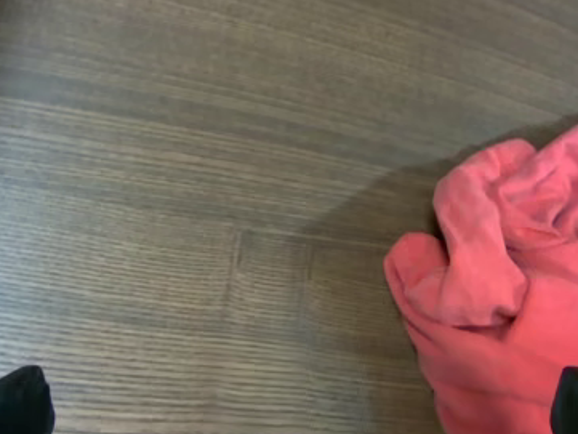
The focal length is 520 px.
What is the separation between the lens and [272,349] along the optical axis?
245 millimetres

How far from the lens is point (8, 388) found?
85 mm

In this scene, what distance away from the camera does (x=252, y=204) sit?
256 millimetres

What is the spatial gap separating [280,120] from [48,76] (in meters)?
0.11

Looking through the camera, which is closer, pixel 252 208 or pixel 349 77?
pixel 252 208

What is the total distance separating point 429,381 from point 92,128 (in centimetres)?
20.1

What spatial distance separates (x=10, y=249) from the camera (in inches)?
8.65

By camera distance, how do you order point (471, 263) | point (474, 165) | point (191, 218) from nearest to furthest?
point (471, 263)
point (191, 218)
point (474, 165)

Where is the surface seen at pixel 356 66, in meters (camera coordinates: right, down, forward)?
(0.038, -0.085, 0.291)

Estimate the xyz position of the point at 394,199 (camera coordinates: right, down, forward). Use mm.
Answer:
(58, -10, 282)

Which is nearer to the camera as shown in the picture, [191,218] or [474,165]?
[191,218]

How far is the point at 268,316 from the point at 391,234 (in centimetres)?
8.0

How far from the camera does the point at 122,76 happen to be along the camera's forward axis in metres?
0.25

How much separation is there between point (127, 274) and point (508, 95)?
0.824 ft

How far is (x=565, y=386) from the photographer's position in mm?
90

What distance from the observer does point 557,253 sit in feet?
0.78

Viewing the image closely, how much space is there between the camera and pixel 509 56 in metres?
0.33

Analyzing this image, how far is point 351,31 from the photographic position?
295 millimetres

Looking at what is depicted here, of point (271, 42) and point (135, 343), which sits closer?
point (135, 343)

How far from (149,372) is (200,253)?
56 mm

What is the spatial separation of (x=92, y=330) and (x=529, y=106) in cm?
28.5

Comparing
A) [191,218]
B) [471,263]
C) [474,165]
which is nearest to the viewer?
[471,263]

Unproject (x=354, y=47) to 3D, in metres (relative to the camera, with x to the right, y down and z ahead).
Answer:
(0.038, -0.097, 0.294)
